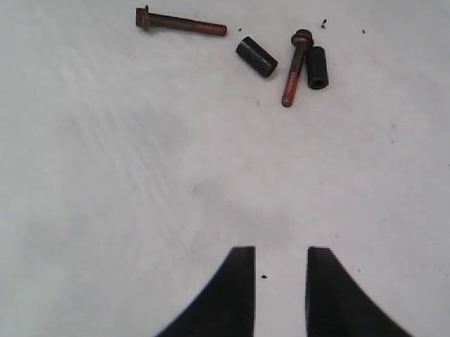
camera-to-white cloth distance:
31 centimetres
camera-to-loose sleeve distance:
36 centimetres
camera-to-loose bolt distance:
37 centimetres
